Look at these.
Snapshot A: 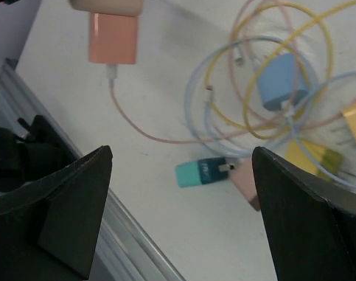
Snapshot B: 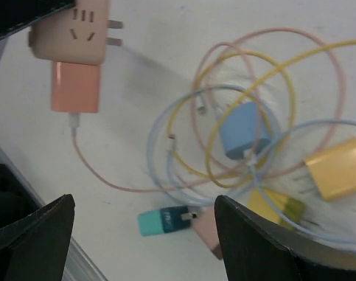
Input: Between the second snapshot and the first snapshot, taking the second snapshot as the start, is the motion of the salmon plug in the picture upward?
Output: yes
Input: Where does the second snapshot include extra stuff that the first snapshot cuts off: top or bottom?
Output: top
